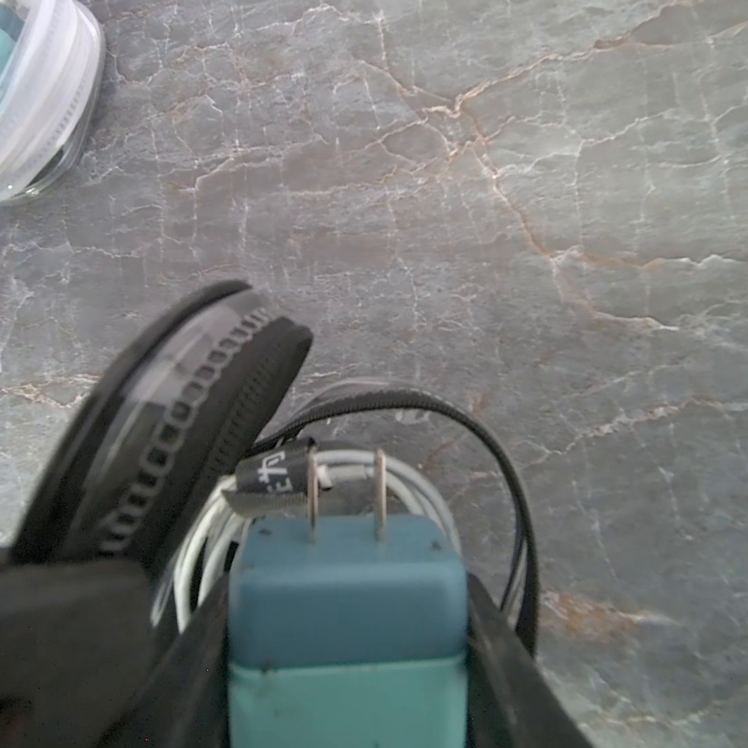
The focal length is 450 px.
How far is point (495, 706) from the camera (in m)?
0.07
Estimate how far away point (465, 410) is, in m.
0.15
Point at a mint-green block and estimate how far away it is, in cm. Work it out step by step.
Pixel: (389, 711)
Edges: (229, 708), (466, 708)
Apparent size = 466 - 229 = 237 px
Real size ≈ 3.8 cm
Depth = focal length · real size / apparent size = 450 · 3.8 / 237 = 7.2 cm
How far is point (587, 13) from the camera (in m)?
0.17
